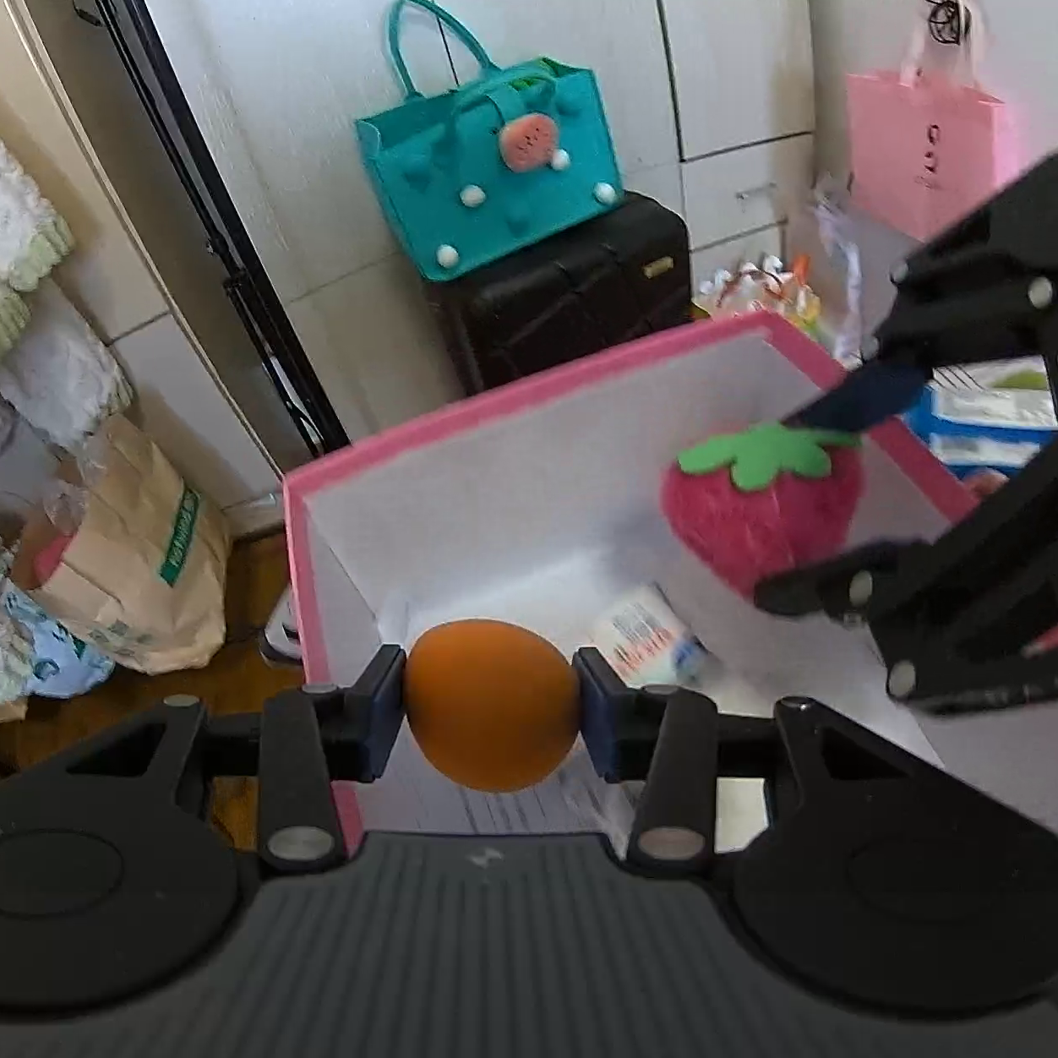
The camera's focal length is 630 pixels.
Input: Given the orange soft ball located at column 489, row 693 and the teal bag located at column 480, row 170, return the one closer to the camera.
Output: The orange soft ball
Input: How wide is the orange soft ball located at column 489, row 693 where the fingers would close on it?
Output: About 3.8 cm
Input: Straight-line distance, the orange soft ball located at column 489, row 693 to the pink bag located at column 931, row 144?
Output: About 101.8 cm
